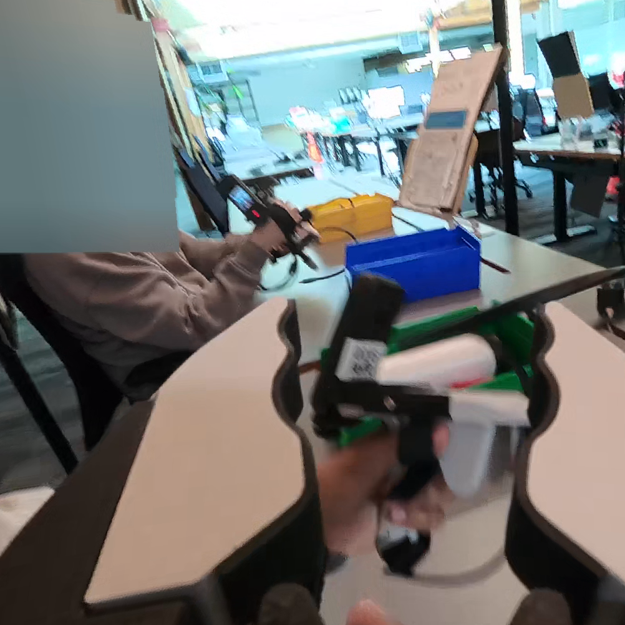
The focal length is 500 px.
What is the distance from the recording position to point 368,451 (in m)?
0.317

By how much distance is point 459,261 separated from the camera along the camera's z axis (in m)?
1.010

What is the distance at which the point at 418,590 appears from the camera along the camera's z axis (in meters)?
0.440

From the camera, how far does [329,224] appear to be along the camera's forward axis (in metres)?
1.670

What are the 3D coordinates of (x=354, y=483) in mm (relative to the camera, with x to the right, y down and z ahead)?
(29, 109, 316)

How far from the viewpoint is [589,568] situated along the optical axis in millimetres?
58

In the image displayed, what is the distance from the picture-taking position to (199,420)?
92 millimetres

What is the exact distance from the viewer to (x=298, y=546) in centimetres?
7.3

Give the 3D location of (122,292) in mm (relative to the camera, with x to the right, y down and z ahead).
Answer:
(-356, -35, 1102)

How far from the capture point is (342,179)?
302.1 centimetres

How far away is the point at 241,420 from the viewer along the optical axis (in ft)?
0.299
